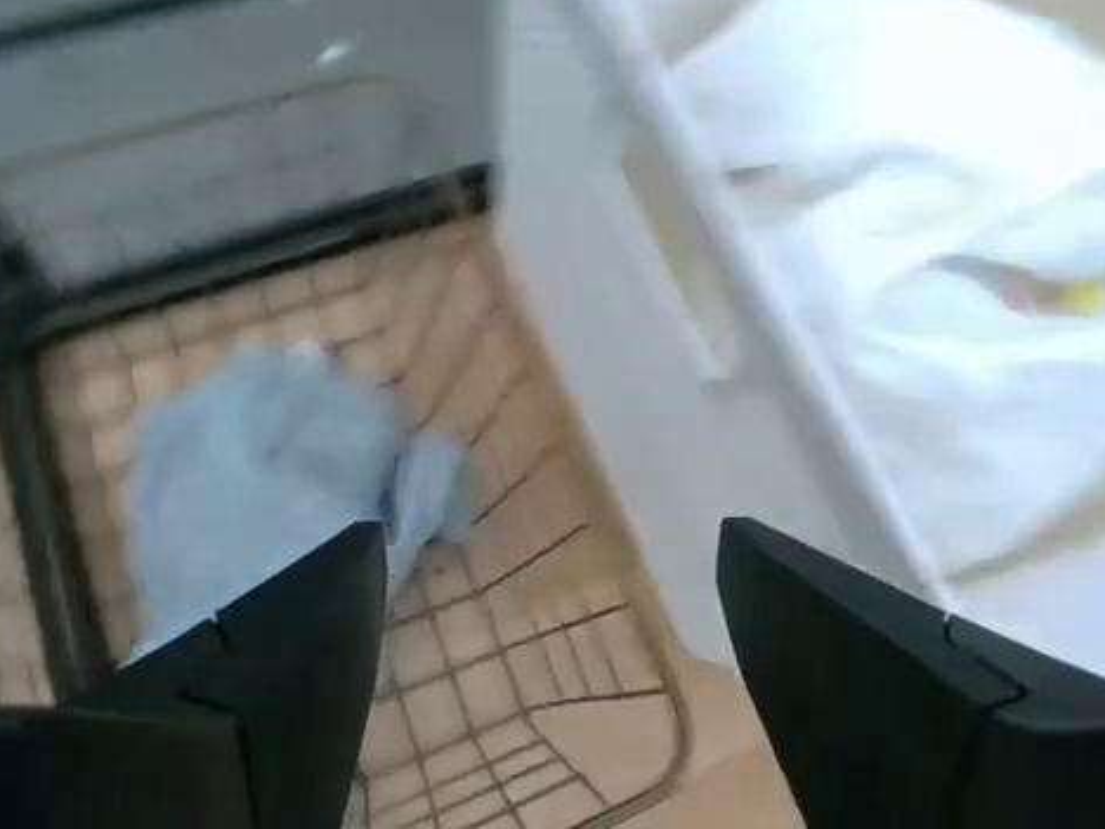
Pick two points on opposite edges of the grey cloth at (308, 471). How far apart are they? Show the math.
Real size ≈ 13.9 cm
Edges: (131, 517), (444, 437)
Apparent size = √((444 − 131)² + (517 − 437)²) = 323 px
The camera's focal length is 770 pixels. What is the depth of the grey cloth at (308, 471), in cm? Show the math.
Depth = focal length × real size ÷ apparent size = 770 × 13.9 ÷ 323 = 33.1 cm
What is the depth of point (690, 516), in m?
0.279
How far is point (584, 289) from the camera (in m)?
0.300
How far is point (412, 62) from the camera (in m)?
1.508
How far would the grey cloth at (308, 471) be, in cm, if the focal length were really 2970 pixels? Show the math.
Depth = focal length × real size ÷ apparent size = 2970 × 13.9 ÷ 323 = 127.8 cm
